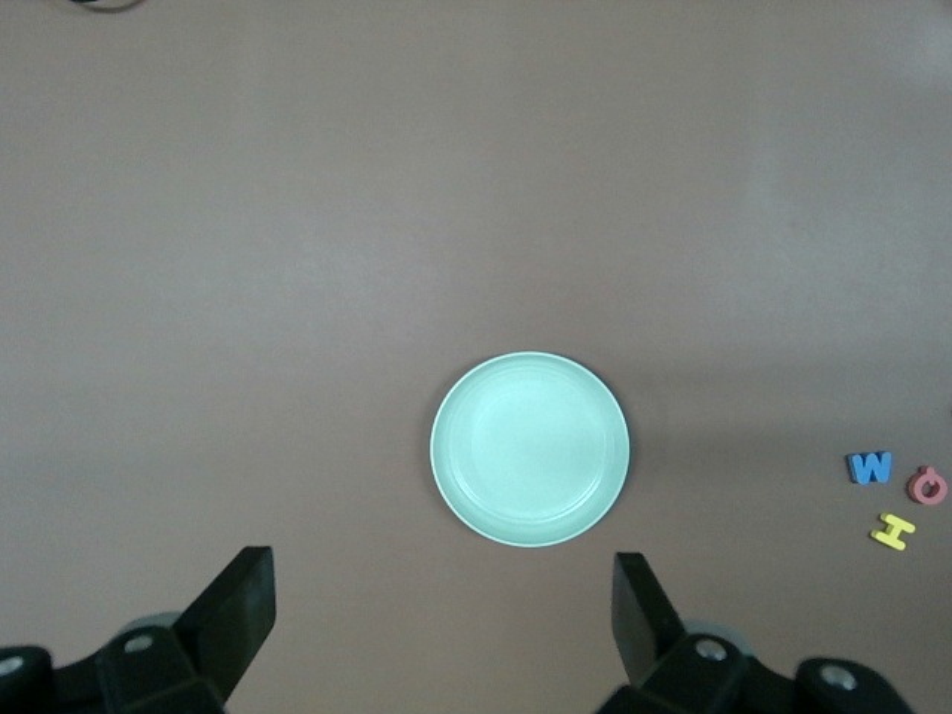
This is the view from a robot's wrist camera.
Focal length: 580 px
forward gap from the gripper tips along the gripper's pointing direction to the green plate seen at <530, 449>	43.4cm
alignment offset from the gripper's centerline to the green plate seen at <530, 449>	right by 6.1cm and down by 6.6cm
